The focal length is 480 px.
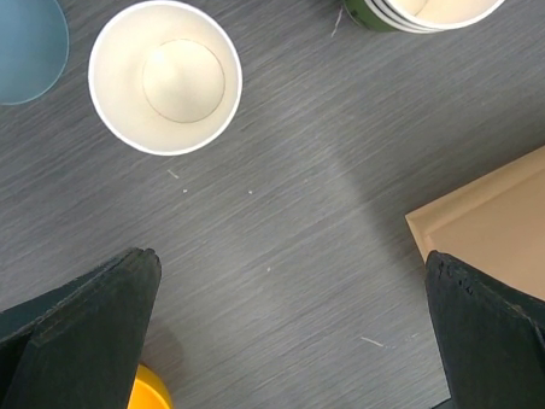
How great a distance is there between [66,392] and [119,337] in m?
0.027

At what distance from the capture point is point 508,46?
1.294ft

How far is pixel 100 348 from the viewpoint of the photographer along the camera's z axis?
0.110 meters

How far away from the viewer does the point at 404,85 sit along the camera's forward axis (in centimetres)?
39.9

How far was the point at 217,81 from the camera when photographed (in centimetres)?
35.9

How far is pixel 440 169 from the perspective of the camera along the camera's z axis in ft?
1.368

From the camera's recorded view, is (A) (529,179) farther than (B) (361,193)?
No

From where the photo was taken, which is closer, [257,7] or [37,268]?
[257,7]

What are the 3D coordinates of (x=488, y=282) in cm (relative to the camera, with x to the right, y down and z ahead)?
(5.1, 1.8, 10.8)

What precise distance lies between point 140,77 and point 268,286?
0.209 meters

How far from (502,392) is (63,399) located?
8.6cm

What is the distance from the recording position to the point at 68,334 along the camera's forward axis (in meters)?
0.094

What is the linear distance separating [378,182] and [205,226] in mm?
157

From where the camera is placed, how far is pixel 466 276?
114 mm

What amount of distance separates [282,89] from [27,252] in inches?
10.21

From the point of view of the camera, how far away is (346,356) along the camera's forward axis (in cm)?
45.5

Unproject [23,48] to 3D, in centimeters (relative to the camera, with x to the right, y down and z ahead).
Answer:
(-15.8, -9.9, 30.6)

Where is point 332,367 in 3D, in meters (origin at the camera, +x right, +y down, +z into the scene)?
(0.058, 0.157, 0.457)

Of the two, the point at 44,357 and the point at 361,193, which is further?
the point at 361,193

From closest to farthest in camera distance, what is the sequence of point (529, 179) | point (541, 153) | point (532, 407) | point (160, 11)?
point (532, 407), point (160, 11), point (529, 179), point (541, 153)

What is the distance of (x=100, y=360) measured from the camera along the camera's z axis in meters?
0.110

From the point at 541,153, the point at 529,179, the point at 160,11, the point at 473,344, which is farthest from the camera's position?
the point at 541,153

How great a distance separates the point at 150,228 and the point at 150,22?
185mm
